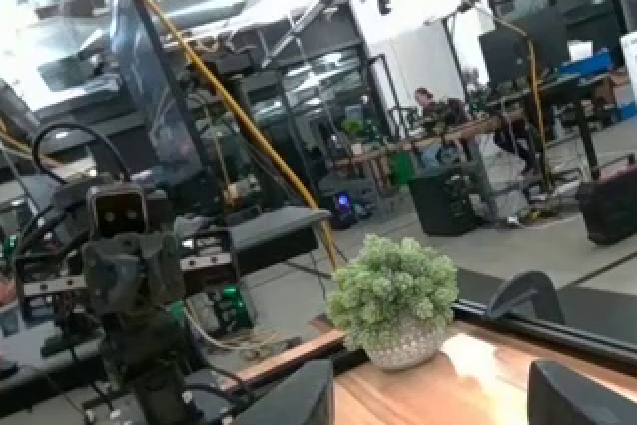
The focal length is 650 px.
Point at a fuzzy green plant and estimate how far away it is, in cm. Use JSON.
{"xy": [398, 282], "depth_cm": 66.5}
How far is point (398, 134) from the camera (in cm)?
530.4
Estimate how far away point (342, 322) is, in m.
0.711
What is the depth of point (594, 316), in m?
2.730
